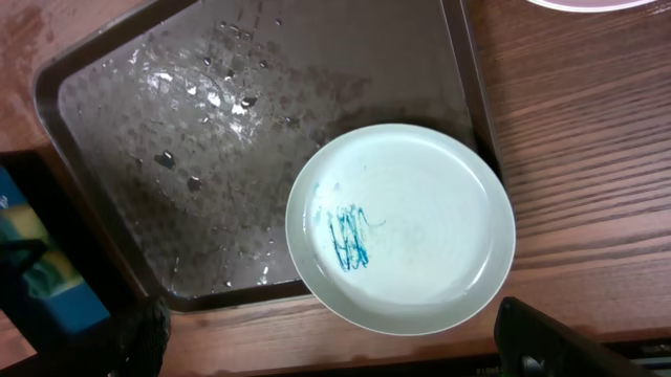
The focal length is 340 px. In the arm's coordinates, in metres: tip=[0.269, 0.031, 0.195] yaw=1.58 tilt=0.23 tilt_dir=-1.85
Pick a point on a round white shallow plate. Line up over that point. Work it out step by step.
Round white shallow plate: pixel (402, 221)
Where the gripper would land: (387, 144)
Offset right in the picture ≈ 0.017 m
Offset up in the picture ≈ -0.068 m
Picture right, in the arm's axes = (cos(yaw), sin(yaw)) = (cos(1.58), sin(1.58)) = (-0.009, 1.000)
Picture up, in the arm's axes = (-sin(yaw), cos(yaw)) = (-1.000, -0.009)
Move = offset right * picture right + offset up * picture up = 0.017 * (-0.009, 1.000) + (-0.068) * (-1.000, -0.009) = (0.068, 0.018) m
Target = tip + move = (0.269, 0.031) + (0.068, 0.018) = (0.337, 0.049) m
Distance to move = sqrt(0.068^2 + 0.018^2) = 0.070 m
Lined up already (within 0.02 m)? 0.070 >= 0.02, so no
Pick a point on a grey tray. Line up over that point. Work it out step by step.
Grey tray: pixel (192, 103)
Where the gripper would land: (387, 144)
Offset right in the picture ≈ -0.180 m
Offset up in the picture ≈ 0.028 m
Picture right, in the arm's axes = (cos(yaw), sin(yaw)) = (cos(1.58), sin(1.58)) = (-0.009, 1.000)
Picture up, in the arm's axes = (-sin(yaw), cos(yaw)) = (-1.000, -0.009)
Move = offset right * picture right + offset up * picture up = -0.180 * (-0.009, 1.000) + 0.028 * (-1.000, -0.009) = (-0.026, -0.180) m
Target = tip + move = (0.269, 0.031) + (-0.026, -0.180) = (0.243, -0.149) m
Distance to move = sqrt((-0.026)^2 + (-0.180)^2) = 0.182 m
Lined up already (within 0.02 m)? 0.182 >= 0.02, so no
